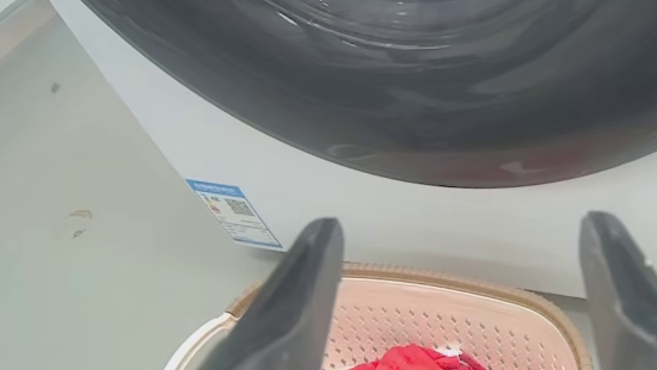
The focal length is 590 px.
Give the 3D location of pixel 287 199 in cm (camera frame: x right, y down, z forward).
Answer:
(-3.4, 1.2, 51.9)

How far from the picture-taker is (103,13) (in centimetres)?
36.4

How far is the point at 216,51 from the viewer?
0.37 m

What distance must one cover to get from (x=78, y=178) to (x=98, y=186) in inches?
1.41

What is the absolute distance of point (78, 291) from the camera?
67.5 cm

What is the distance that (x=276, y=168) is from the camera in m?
0.49

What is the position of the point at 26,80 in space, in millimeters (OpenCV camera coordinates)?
(-430, -153, 954)

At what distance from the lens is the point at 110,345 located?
62.0cm

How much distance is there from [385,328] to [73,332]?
1.106ft

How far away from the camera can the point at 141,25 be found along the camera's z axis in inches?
14.24

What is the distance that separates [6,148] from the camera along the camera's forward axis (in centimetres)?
86.1

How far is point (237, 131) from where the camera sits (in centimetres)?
46.3

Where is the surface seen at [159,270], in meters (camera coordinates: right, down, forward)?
(-0.172, 0.088, 0.662)

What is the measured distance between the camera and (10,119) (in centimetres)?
90.1
